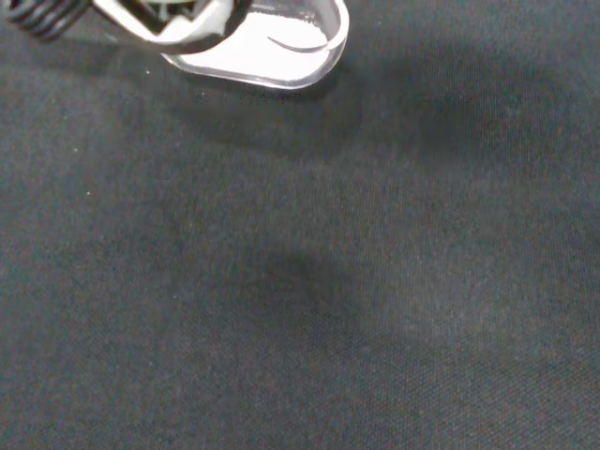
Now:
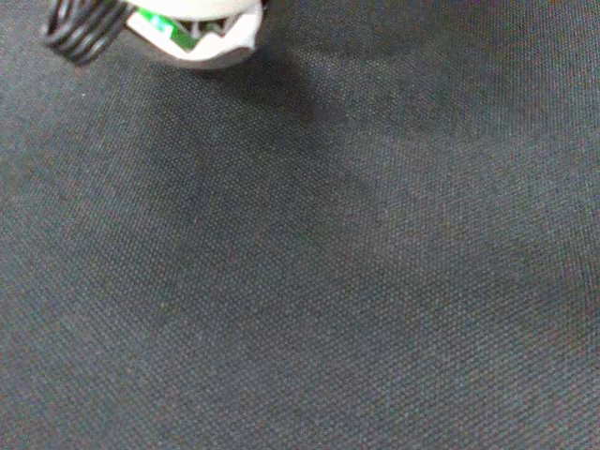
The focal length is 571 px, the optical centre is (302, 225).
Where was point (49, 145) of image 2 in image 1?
[61, 238]
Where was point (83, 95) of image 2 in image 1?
[86, 194]
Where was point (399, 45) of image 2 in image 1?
[333, 144]
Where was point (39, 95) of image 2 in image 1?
[52, 195]
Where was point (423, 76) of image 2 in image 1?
[351, 171]
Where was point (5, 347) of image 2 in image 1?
[34, 400]
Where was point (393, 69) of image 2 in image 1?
[327, 165]
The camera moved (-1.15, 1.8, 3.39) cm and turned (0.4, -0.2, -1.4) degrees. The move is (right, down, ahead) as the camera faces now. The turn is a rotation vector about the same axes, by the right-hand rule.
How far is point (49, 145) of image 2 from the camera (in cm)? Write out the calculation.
Same point in image 1: (61, 238)
Lens distortion: small
Without the rotation = (61, 238) rotated by (-0.4, 0.2, 1.4) degrees = (63, 236)
Disparity in y = 236 − 145 = 91 px
Pixels from centre = 236 − 225 = 11 px
Depth = (focal length × move down − pixels from centre × move ahead) ÷ disparity = (571 × 1.8 − 11 × 3.39) ÷ 91 = (1027.8 − 37.29) ÷ 91 = 990.51 ÷ 91 = 10.9 cm
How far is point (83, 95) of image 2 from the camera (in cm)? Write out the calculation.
Same point in image 1: (86, 194)
Lens distortion: small
Without the rotation = (86, 194) rotated by (-0.4, 0.2, 1.4) degrees = (89, 193)
Disparity in y = 193 − 95 = 98 px
Pixels from centre = 193 − 225 = -32 px
Depth = (focal length × move down − pixels from centre × move ahead) ÷ disparity = (571 × 1.8 − (-32) × 3.39) ÷ 98 = (1027.8 − (-108.48)) ÷ 98 = 1136.28 ÷ 98 = 11.6 cm
